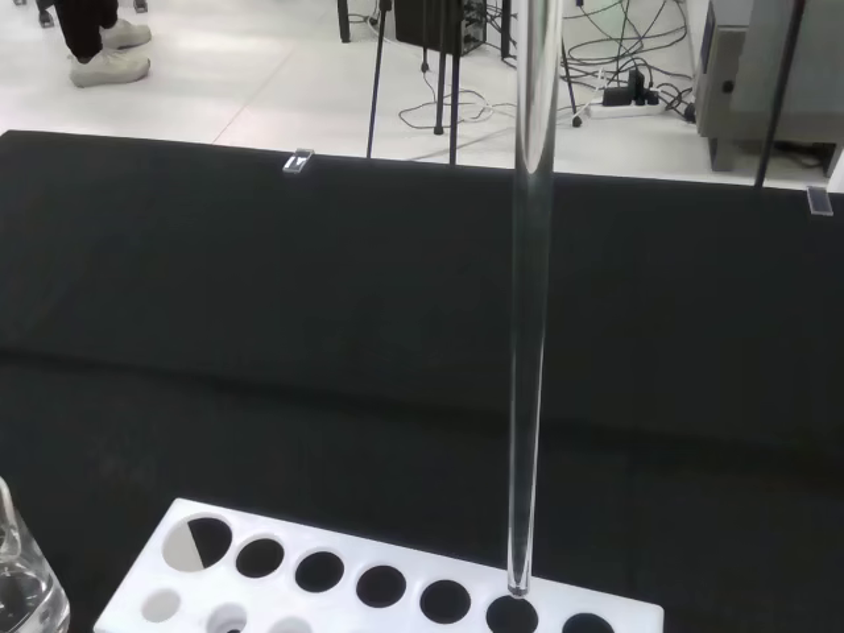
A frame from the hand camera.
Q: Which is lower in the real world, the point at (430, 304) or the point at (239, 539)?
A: The point at (430, 304).
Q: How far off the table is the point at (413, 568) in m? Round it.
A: About 0.09 m.
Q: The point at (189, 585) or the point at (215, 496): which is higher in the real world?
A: The point at (189, 585).
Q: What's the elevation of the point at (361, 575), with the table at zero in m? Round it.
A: About 0.09 m.
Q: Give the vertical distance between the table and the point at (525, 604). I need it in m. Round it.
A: About 0.09 m.
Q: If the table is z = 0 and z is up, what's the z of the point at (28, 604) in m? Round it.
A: About 0.04 m.
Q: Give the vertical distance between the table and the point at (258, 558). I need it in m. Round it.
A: About 0.08 m.
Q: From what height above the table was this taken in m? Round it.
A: About 0.40 m.
